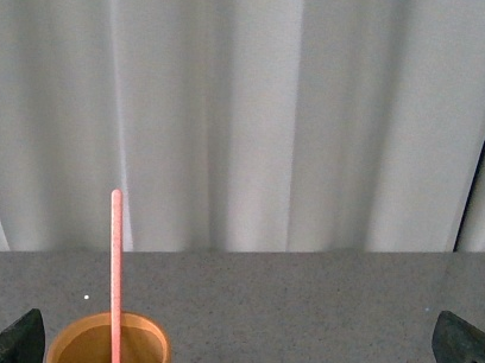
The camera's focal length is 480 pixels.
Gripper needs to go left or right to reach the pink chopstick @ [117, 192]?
Left for the pink chopstick @ [117, 192].
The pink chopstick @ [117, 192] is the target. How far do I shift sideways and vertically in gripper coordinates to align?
Go 6.2 centimetres left and 8.5 centimetres down.
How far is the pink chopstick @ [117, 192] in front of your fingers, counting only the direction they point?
22.7 centimetres along the approach axis.
